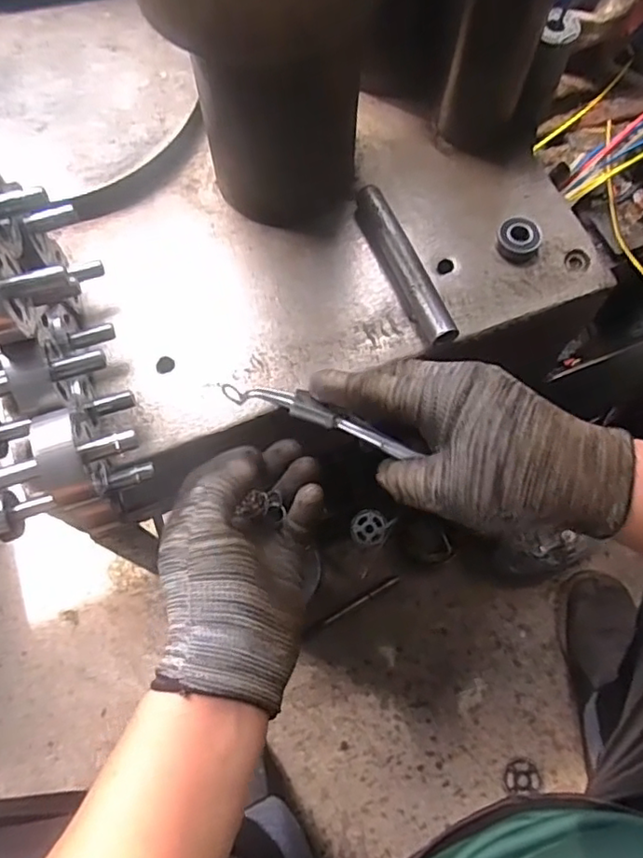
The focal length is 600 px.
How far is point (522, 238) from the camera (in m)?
0.458
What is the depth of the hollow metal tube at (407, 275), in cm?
45.2
